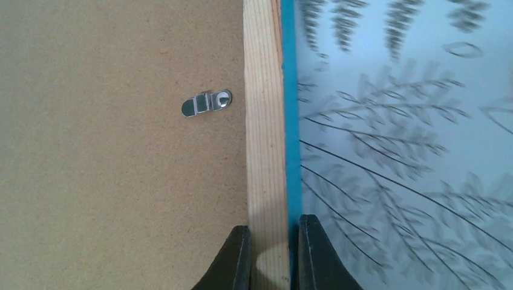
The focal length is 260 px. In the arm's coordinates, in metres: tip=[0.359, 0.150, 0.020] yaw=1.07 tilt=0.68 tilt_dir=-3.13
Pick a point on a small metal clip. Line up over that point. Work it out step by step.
Small metal clip: at (207, 102)
Going straight down, the gripper lands at: (262, 239)
Offset right in the image ≈ -0.025 m
Offset up in the image ≈ 0.055 m
Image right, in the arm's axes = (cos(yaw), sin(yaw)) = (cos(1.07), sin(1.07)) = (0.480, 0.877)
Image up, in the arm's axes = (-sin(yaw), cos(yaw)) = (-0.877, 0.480)
Move = offset right × image right + offset up × image up = -0.025 × (0.480, 0.877) + 0.055 × (-0.877, 0.480) = (-0.060, 0.004) m
Goal = tip + move = (0.359, 0.150) + (-0.060, 0.004) = (0.299, 0.154) m
Length of the move = √((-0.060)² + 0.004²) = 0.060 m
Lined up before moving (within 0.02 m)? 0.060 ≥ 0.02, so no
